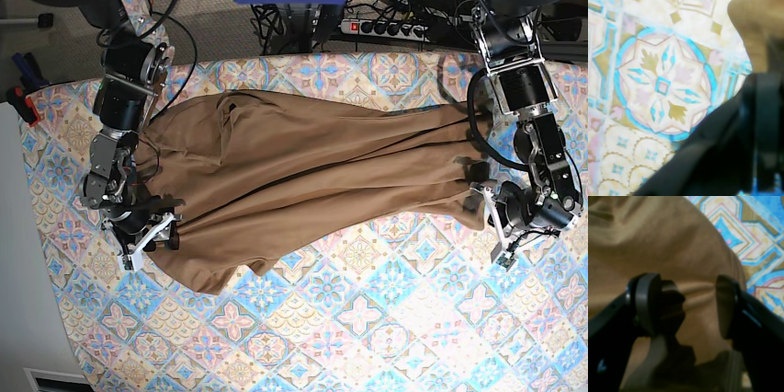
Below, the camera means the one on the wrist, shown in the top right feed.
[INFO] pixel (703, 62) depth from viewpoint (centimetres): 21.3
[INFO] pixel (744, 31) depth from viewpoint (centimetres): 18.2
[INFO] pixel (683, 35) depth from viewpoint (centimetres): 21.5
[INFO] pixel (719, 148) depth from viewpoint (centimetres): 8.4
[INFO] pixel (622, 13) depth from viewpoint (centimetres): 23.4
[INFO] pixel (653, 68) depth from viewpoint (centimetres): 23.3
